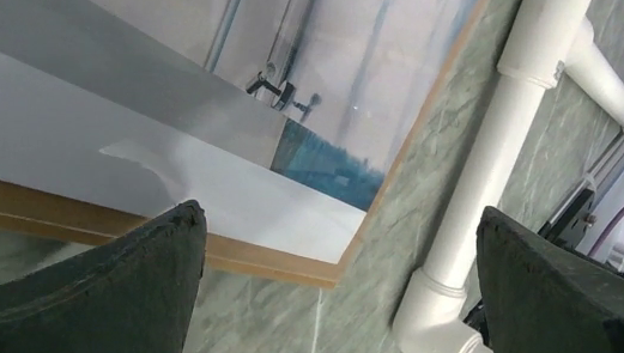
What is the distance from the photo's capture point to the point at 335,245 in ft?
0.778

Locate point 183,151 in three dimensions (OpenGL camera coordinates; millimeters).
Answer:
(-38, 8, -160)

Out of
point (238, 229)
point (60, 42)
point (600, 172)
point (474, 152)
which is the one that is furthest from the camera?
point (600, 172)

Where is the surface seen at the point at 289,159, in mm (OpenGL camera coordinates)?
(-8, 6, -191)

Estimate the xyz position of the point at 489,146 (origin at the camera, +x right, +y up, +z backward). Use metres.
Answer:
(0.096, 0.016, -0.271)

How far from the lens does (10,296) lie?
86 millimetres

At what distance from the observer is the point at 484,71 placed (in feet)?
0.894

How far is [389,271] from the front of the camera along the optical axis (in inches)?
11.28

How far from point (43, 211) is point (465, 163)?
0.226 metres

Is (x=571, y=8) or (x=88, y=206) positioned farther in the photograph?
(x=571, y=8)

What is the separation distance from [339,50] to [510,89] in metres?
0.124

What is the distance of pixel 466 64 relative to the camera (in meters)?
0.258

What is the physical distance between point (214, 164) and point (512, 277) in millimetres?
99

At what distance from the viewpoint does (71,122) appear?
0.133 m

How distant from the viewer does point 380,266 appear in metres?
0.277

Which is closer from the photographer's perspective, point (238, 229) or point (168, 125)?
point (168, 125)

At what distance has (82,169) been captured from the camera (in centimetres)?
14.0

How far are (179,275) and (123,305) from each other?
2.9cm

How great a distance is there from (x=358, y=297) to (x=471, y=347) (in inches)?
2.64

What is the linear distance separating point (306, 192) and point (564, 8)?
0.166 meters

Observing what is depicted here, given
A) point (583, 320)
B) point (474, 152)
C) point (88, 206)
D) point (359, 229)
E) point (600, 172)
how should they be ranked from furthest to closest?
point (600, 172), point (474, 152), point (359, 229), point (88, 206), point (583, 320)

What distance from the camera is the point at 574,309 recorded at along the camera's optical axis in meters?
0.078

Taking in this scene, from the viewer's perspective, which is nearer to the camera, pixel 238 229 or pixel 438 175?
pixel 238 229
